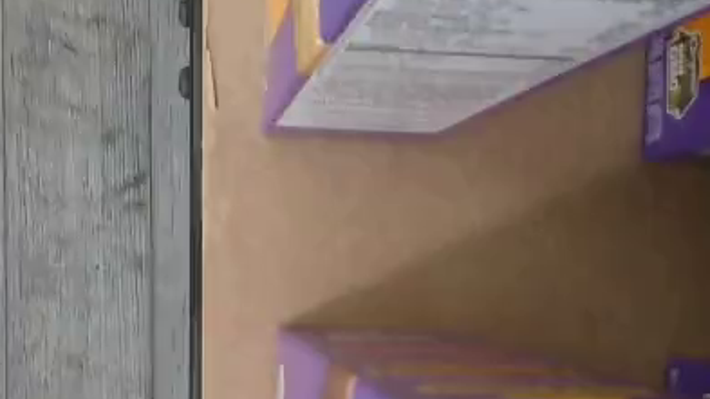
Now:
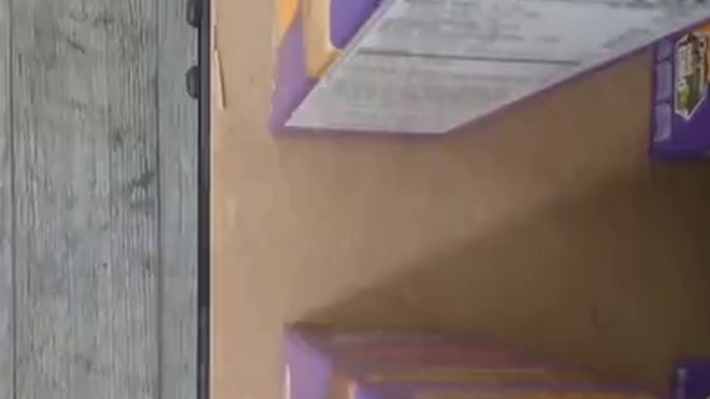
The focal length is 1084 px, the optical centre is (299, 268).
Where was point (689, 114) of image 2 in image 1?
[680, 114]
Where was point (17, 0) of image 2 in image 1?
[9, 1]
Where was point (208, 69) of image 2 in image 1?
[200, 69]
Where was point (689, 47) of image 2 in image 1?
[680, 47]
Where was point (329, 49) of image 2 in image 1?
[319, 45]
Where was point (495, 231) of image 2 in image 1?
[488, 232]
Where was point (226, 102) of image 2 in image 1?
[218, 102]
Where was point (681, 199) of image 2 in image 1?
[674, 199]
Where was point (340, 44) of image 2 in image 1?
[330, 39]
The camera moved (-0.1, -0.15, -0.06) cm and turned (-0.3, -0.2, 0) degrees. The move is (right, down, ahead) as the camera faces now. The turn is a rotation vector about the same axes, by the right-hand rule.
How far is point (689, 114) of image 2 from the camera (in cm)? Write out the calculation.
Same point in image 1: (680, 114)
Lens distortion: small
With the camera's turn undone = (680, 114) rotated by (0.3, 0.2, 0) degrees = (685, 108)
Disparity in y = 108 - 114 = -6 px, too small to triangulate
Depth by eye ≈ 27.9 cm
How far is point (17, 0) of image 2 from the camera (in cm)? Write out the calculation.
Same point in image 1: (9, 1)
Lens distortion: small
With the camera's turn undone = (9, 1) rotated by (0.3, 0.2, 0) degrees = (13, -5)
Disparity in y = -5 - 0 = -5 px, too small to triangulate
Depth by eye ≈ 35.2 cm
